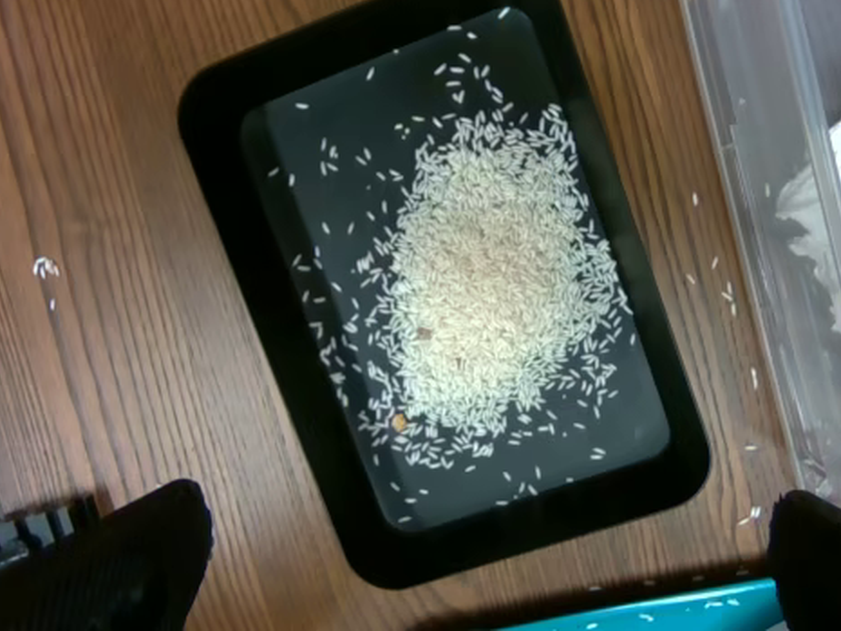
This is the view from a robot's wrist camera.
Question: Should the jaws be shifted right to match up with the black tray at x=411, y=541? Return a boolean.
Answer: False

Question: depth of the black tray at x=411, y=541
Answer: 326 mm.

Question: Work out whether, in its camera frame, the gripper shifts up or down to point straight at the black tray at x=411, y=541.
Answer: Down.

